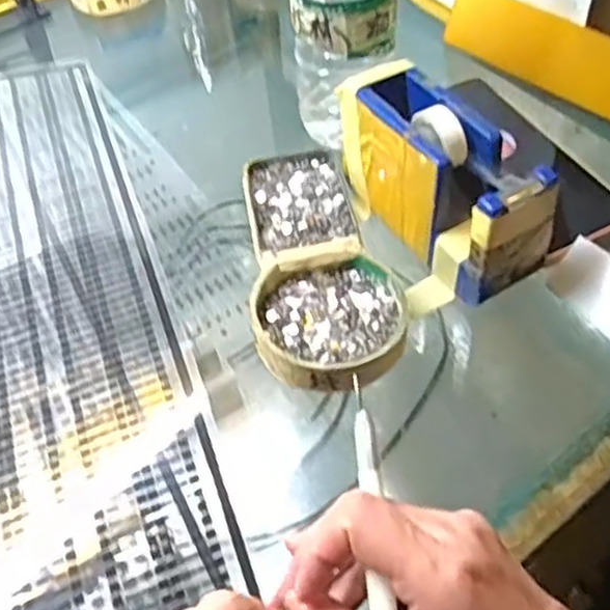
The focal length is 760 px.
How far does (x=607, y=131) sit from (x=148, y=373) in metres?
0.369

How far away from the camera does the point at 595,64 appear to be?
0.517 metres

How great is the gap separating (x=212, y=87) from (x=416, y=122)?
53.1 centimetres

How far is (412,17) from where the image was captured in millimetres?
639

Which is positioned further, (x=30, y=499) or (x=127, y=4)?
(x=127, y=4)

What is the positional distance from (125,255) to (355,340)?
14.9cm

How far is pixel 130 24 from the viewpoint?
68.0 cm

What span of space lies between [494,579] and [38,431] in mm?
222

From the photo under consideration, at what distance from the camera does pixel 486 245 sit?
0.374 m

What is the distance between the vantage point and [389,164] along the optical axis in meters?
0.420

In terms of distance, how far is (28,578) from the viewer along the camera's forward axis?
0.336m

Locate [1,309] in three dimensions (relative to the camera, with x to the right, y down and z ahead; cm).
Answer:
(-17.0, 0.2, 43.1)

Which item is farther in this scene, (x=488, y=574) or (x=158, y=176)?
(x=158, y=176)

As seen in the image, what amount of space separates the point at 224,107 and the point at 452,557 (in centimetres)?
66.4

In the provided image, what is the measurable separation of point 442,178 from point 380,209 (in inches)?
2.78

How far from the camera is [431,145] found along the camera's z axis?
1.282 ft

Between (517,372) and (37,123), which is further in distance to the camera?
(517,372)

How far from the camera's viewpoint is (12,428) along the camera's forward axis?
0.381 metres

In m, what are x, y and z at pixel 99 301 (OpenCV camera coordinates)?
(-0.116, -0.003, 0.430)

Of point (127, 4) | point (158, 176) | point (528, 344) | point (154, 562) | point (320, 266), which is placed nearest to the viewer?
point (154, 562)

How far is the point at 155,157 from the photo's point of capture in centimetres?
52.4

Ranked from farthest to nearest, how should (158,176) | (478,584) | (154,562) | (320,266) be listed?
(158,176), (320,266), (154,562), (478,584)

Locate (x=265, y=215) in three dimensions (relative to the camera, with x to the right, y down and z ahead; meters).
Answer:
(-0.024, -0.056, 0.462)
